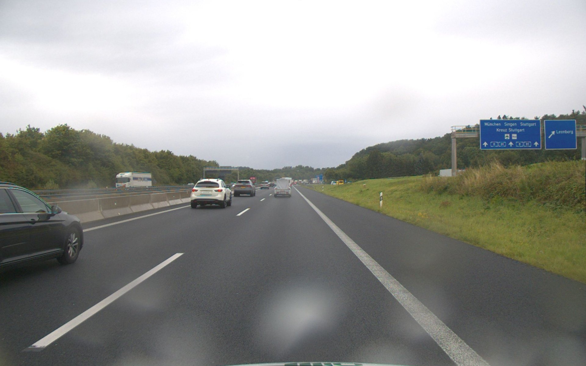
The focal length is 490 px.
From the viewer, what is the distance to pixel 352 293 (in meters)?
6.81

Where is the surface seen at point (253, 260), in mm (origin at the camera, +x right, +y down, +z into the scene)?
(-884, 1519, 9732)

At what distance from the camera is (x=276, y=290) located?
699cm

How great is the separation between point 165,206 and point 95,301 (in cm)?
2250

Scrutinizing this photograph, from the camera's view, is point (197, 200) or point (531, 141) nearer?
point (197, 200)

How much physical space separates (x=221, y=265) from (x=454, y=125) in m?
65.0

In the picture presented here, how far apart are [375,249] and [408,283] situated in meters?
3.89

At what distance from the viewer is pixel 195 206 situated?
27.2 metres

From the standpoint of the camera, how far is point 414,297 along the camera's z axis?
6677 mm

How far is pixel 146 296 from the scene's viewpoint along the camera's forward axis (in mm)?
6570

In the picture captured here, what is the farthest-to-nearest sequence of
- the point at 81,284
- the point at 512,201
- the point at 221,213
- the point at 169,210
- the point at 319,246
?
1. the point at 169,210
2. the point at 221,213
3. the point at 512,201
4. the point at 319,246
5. the point at 81,284

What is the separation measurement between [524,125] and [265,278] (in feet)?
231

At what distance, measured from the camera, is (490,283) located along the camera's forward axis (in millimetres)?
7751

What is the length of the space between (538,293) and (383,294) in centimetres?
223

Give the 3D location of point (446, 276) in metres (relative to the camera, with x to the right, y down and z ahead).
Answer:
(2.48, 1.54, 8.23)

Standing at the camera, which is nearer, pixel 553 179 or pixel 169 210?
pixel 553 179

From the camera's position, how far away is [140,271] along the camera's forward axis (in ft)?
27.6

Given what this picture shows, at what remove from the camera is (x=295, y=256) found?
10266 millimetres

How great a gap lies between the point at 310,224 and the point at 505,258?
8.80 meters

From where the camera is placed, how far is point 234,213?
23.7 m

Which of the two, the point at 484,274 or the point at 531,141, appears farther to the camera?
the point at 531,141

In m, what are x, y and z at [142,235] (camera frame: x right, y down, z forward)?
(-4.31, 1.48, 13.71)

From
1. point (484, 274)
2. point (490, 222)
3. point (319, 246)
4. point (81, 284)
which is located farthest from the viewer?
point (490, 222)
